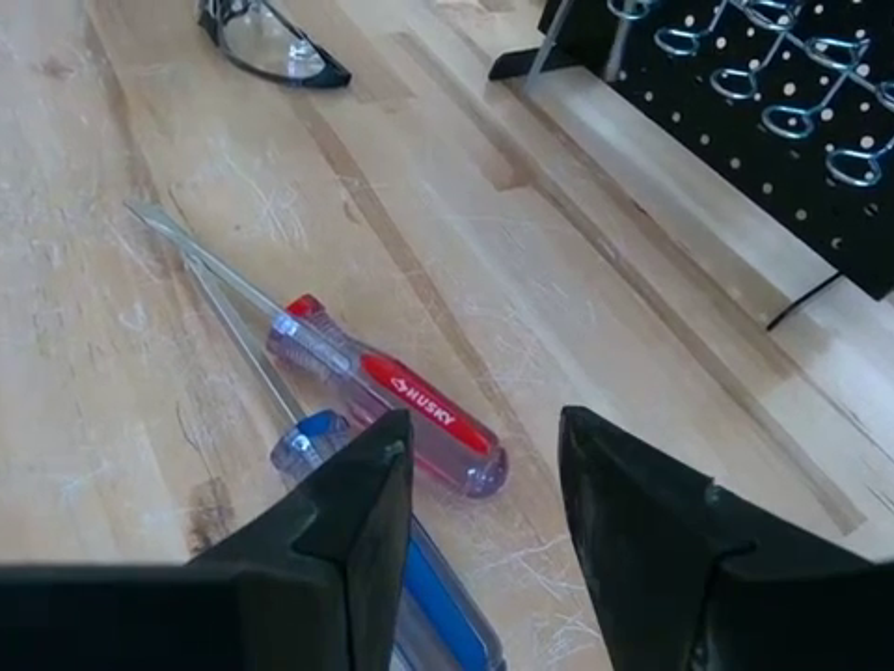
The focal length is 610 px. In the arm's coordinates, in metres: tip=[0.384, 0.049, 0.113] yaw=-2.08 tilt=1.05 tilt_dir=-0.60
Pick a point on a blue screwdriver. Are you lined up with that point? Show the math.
Blue screwdriver: at (440, 593)
Spot straight below the gripper: (403, 615)
Gap right in the image: about 0.010 m
Gap up in the image: about 0.003 m
Image right, in the arm's axes = (cos(yaw), sin(yaw)) = (cos(-2.08), sin(-2.08)) = (-0.487, -0.873)
Image up, in the arm's axes = (-sin(yaw), cos(yaw)) = (0.873, -0.487)
Move = gap right * image right + gap up * image up = 0.010 * (-0.487, -0.873) + 0.003 * (0.873, -0.487) = (-0.002, -0.010) m
Target = tip + move = (0.384, 0.049) + (-0.002, -0.010) = (0.382, 0.039) m
Distance to move = sqrt((-0.002)^2 + (-0.010)^2) = 0.010 m
Lined up (within 0.02 m)? 0.010 < 0.02, so yes
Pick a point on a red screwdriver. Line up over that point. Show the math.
Red screwdriver: at (382, 396)
Spot straight below the gripper: (403, 615)
Gap right in the image: about -0.014 m
Gap up in the image: about 0.071 m
Image right, in the arm's axes = (cos(yaw), sin(yaw)) = (cos(-2.08), sin(-2.08)) = (-0.487, -0.873)
Image up, in the arm's axes = (-sin(yaw), cos(yaw)) = (0.873, -0.487)
Move = gap right * image right + gap up * image up = -0.014 * (-0.487, -0.873) + 0.071 * (0.873, -0.487) = (0.069, -0.022) m
Target = tip + move = (0.384, 0.049) + (0.069, -0.022) = (0.453, 0.027) m
Distance to move = sqrt(0.069^2 + (-0.022)^2) = 0.072 m
Lined up to begin with (within 0.02 m)? 0.072 >= 0.02, so no
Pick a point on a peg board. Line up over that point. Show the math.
Peg board: at (883, 129)
Spot straight below the gripper: (403, 615)
Gap right in the image: about 0.227 m
Gap up in the image: about 0.217 m
Image right, in the arm's axes = (cos(yaw), sin(yaw)) = (cos(-2.08), sin(-2.08)) = (-0.487, -0.873)
Image up, in the arm's axes = (-sin(yaw), cos(yaw)) = (0.873, -0.487)
Move = gap right * image right + gap up * image up = 0.227 * (-0.487, -0.873) + 0.217 * (0.873, -0.487) = (0.079, -0.304) m
Target = tip + move = (0.384, 0.049) + (0.079, -0.304) = (0.463, -0.255) m
Distance to move = sqrt(0.079^2 + (-0.304)^2) = 0.314 m
Lined up to begin with (within 0.02 m)? 0.314 >= 0.02, so no
